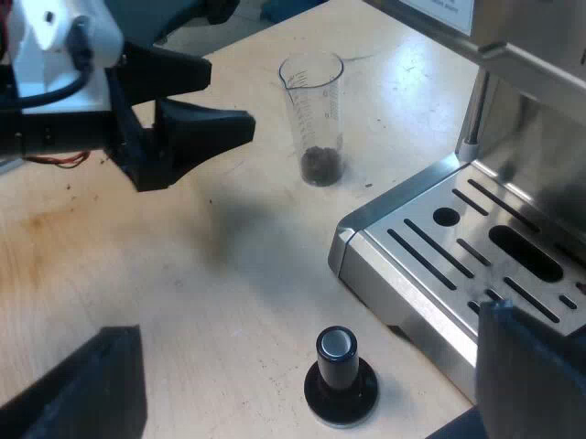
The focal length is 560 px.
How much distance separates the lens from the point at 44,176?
1.860ft

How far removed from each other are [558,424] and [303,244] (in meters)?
0.40

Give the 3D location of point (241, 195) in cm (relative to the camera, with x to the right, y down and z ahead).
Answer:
(-5.6, -3.2, 52.2)

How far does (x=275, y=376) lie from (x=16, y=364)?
0.20 metres

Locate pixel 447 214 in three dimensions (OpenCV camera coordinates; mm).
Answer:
(107, -11, 409)

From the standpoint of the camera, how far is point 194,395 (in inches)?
15.60

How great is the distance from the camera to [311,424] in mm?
374

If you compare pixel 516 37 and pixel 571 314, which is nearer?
pixel 516 37

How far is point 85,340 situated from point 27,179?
218mm

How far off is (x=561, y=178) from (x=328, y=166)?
0.646 ft

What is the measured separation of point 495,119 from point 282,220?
0.646 feet

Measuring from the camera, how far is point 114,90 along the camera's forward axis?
340mm

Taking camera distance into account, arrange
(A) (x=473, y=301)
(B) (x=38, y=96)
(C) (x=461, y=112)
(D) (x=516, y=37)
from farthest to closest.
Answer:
1. (C) (x=461, y=112)
2. (A) (x=473, y=301)
3. (B) (x=38, y=96)
4. (D) (x=516, y=37)

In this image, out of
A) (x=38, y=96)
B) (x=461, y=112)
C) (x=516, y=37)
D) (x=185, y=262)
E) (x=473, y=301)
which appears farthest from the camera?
(x=461, y=112)

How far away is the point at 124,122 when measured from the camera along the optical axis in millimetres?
336

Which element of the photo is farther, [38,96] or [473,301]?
[473,301]

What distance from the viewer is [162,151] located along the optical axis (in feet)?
1.12

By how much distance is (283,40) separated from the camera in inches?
27.13

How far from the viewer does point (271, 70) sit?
65.0cm

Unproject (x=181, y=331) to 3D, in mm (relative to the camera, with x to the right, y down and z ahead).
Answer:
(-92, 79, 432)

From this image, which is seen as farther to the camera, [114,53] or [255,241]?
[255,241]

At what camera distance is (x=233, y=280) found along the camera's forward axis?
45.9 cm

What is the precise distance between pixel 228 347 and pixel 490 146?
244mm
